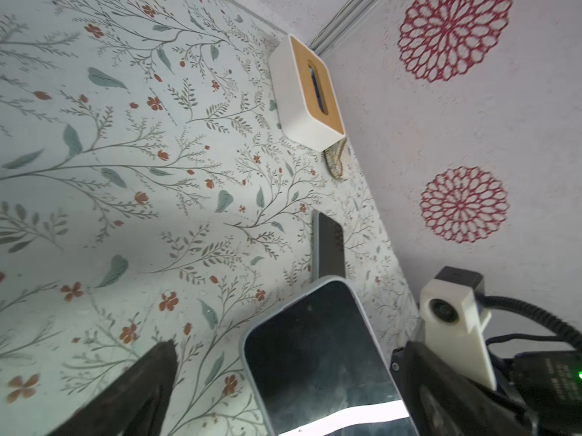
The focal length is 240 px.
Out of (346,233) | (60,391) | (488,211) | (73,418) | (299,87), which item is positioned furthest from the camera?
(488,211)

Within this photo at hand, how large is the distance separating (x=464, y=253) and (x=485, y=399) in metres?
0.655

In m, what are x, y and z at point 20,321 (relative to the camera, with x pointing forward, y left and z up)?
(0.155, 0.173, -0.062)

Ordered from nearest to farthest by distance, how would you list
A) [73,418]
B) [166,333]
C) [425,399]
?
[73,418], [425,399], [166,333]

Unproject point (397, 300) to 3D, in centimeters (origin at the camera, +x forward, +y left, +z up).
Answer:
(55.2, -23.8, -17.4)

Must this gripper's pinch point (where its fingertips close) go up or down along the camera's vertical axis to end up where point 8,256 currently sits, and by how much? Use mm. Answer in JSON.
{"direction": "up", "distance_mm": 26}

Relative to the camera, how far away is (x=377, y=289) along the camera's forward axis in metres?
0.504

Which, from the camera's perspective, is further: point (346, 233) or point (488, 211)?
point (488, 211)

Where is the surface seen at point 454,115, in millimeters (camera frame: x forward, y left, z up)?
(565, -378, 222)

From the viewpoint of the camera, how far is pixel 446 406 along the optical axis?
0.073 meters

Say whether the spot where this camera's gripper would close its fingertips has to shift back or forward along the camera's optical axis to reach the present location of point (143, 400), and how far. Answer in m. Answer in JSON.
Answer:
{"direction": "back", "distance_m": 0.020}

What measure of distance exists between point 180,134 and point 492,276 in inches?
27.58

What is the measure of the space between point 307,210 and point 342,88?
47.3 cm

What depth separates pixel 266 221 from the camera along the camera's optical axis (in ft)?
1.111

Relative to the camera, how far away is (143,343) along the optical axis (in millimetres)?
198

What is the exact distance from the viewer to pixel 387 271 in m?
0.565

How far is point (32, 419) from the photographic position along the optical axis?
14.7 centimetres

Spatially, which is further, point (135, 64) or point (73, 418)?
point (135, 64)

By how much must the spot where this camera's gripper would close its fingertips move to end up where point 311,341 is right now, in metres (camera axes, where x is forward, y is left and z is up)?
(0.053, -0.013, -0.019)

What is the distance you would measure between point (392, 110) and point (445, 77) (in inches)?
4.92

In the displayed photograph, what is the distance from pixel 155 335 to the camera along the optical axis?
0.205m

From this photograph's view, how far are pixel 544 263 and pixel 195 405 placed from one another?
68.9 cm

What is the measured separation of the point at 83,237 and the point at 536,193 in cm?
74.1

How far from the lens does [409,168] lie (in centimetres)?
64.2

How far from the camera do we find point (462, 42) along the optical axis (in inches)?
21.03

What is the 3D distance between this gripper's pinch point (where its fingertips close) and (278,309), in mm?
51

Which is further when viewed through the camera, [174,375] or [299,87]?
[299,87]
